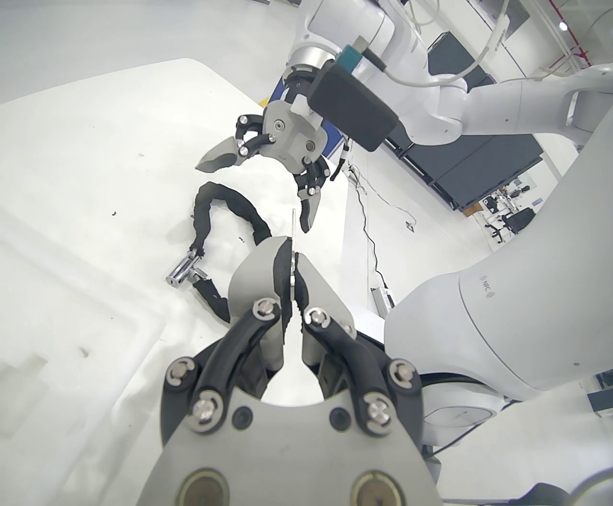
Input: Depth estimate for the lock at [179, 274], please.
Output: 11.0 in
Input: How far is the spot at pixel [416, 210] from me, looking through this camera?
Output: 124.3 in
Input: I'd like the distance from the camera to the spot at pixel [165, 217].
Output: 12.8 in
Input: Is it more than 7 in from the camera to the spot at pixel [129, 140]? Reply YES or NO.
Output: YES
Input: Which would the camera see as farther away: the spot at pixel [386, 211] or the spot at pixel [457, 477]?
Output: The spot at pixel [386, 211]
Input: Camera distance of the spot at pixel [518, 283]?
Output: 11.5 in
